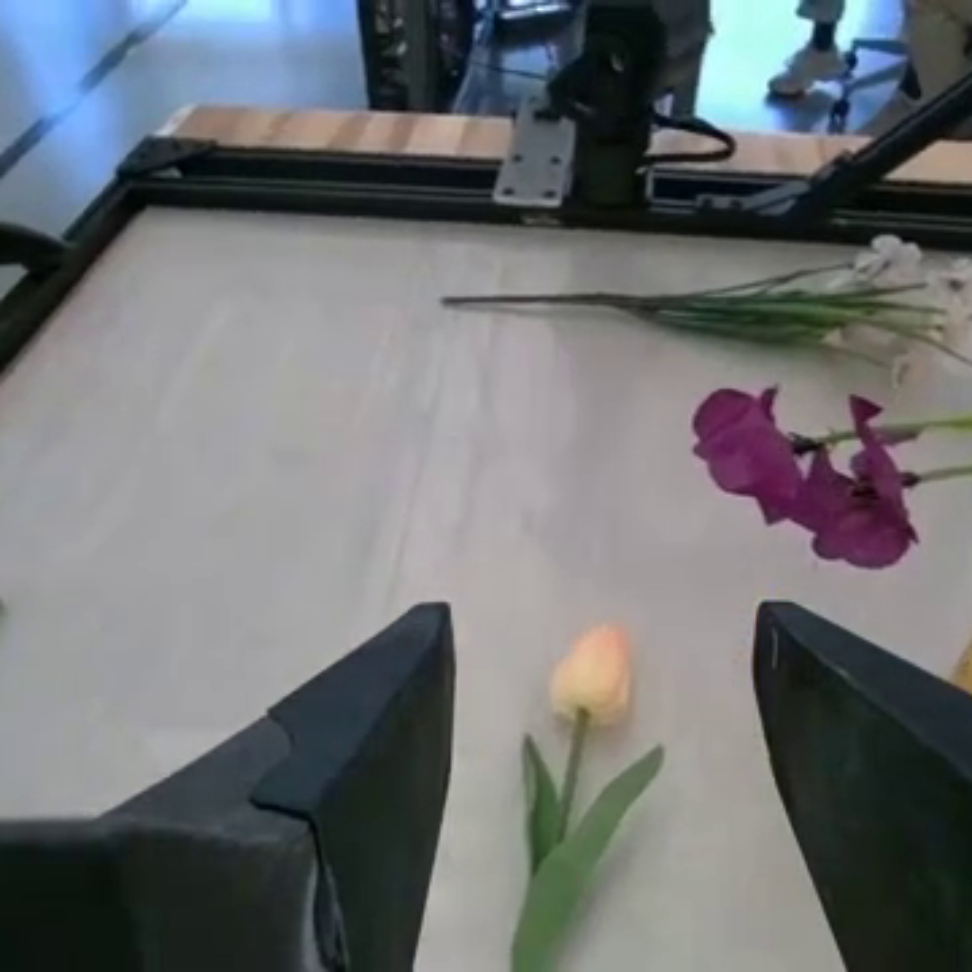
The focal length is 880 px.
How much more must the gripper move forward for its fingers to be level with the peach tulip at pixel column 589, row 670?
About 21.5 cm
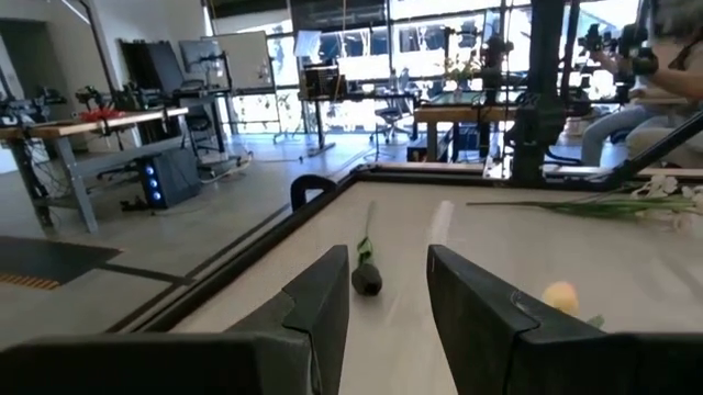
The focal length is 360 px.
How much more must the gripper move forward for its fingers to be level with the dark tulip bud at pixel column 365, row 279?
About 24.6 cm
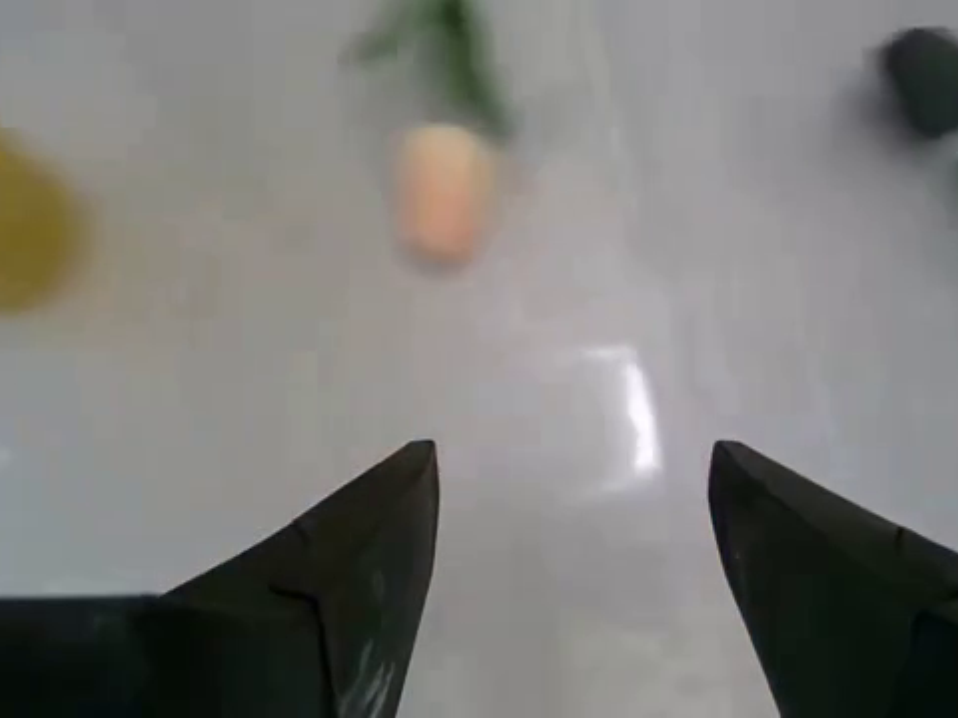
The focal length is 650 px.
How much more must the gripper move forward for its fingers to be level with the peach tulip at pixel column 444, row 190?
About 13.7 cm
